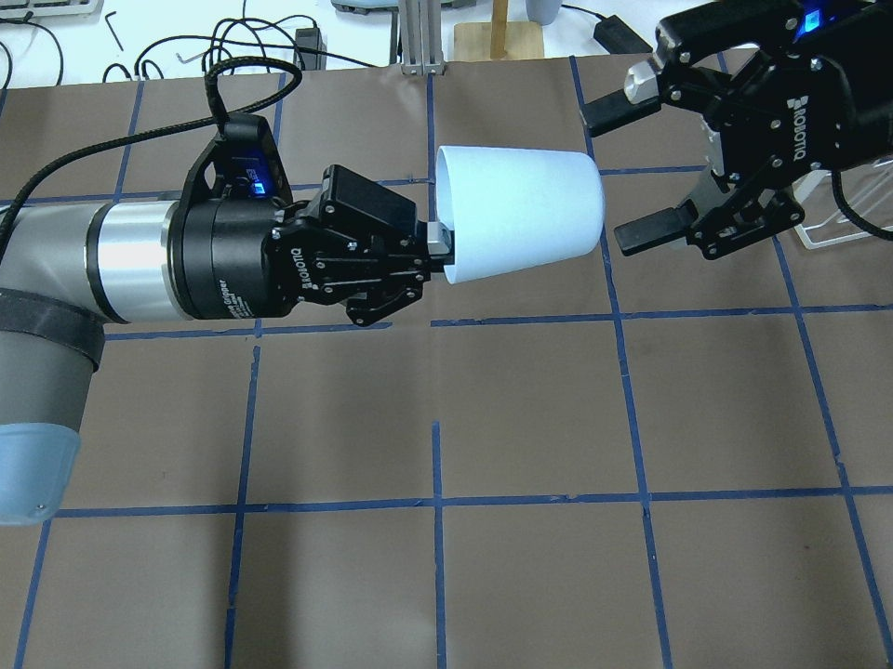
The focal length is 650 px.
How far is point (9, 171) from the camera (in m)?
1.028
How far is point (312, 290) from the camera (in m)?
0.418
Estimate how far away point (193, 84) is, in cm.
110.1
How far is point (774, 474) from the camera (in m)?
0.776
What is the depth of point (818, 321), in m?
0.860
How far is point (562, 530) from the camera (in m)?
0.767
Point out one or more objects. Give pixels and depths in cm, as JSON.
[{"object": "wooden mug tree stand", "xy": [500, 38], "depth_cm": 114.6}, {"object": "black allen key", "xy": [110, 26], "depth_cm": 128.1}, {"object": "blue cup on desk", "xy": [541, 12], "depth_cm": 117.9}, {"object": "aluminium frame post", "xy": [421, 20], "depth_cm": 97.3}, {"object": "black coiled cable", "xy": [232, 32], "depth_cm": 122.0}]
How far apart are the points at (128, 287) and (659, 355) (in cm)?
67.4
